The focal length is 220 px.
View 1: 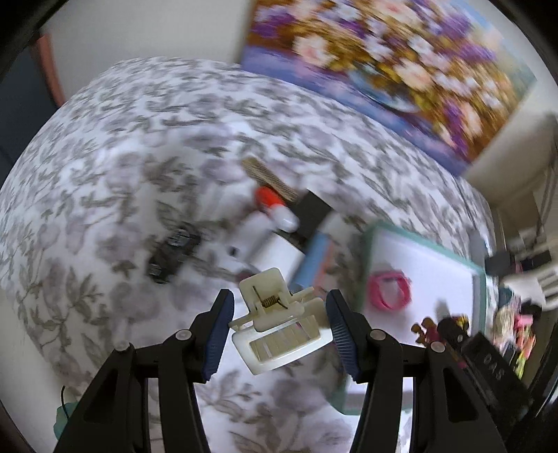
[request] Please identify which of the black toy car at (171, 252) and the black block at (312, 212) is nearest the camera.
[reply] the black toy car
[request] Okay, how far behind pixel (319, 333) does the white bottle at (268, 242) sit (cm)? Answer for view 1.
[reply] approximately 10.9 cm
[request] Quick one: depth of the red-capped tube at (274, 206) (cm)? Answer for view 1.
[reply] approximately 21.9 cm
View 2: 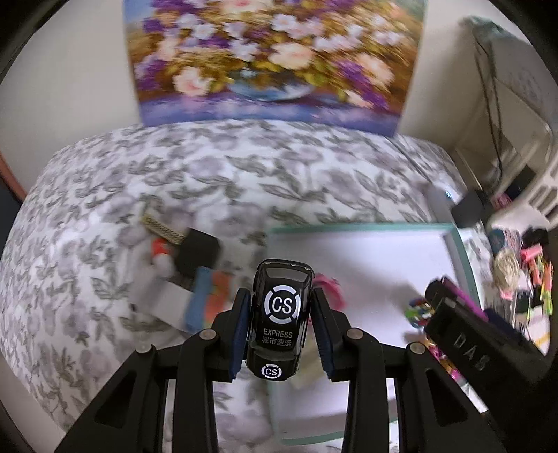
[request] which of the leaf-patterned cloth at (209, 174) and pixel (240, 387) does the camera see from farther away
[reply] the leaf-patterned cloth at (209, 174)
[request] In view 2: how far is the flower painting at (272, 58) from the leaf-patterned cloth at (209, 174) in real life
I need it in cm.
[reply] approximately 25.3 cm
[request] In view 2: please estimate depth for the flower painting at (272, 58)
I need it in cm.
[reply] approximately 29.2 cm
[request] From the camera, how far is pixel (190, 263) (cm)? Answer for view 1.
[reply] approximately 22.1 cm
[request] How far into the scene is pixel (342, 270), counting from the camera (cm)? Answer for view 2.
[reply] approximately 24.6 cm
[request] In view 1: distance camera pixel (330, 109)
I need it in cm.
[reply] approximately 36.3 cm
